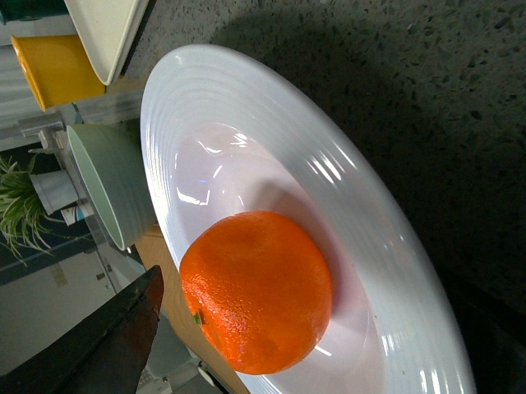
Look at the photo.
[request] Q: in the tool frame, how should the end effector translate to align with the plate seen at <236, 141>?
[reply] 0.8 inches to the left / 0.7 inches up
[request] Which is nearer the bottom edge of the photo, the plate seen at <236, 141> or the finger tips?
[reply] The finger tips
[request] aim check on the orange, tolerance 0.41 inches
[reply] Nope
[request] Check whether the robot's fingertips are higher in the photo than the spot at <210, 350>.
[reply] Yep
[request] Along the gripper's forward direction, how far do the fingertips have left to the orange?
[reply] About 0.6 inches
